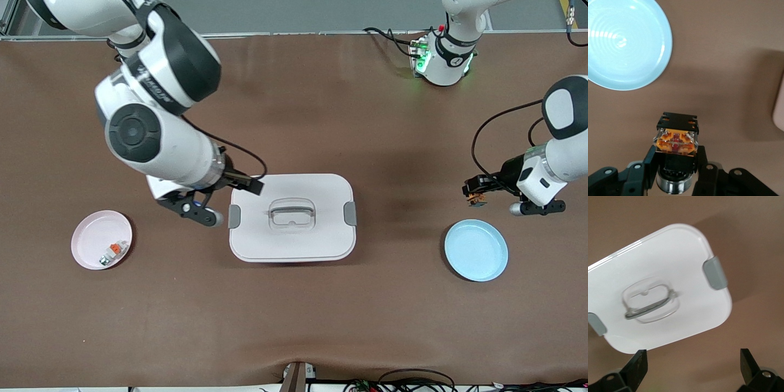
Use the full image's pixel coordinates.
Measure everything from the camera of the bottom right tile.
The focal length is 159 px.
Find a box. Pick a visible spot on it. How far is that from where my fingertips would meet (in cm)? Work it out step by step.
Where the fingertips would meet: at (693, 352), depth ≈ 16.4 cm
Box: at (667, 266), depth ≈ 32.1 cm
Ahead = object depth − fingertip depth = 32.1 − 16.4 = 15.7 cm
Right of the fingertips ≈ -6.4 cm
Down from the fingertips ≈ -11.8 cm
Straight-line distance = √(ahead² + right² + down²) = √(15.7² + (-6.4)² + (-11.8)²) = 20.7 cm
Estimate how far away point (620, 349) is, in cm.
40.8
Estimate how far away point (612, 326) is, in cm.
38.3
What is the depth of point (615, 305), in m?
0.36
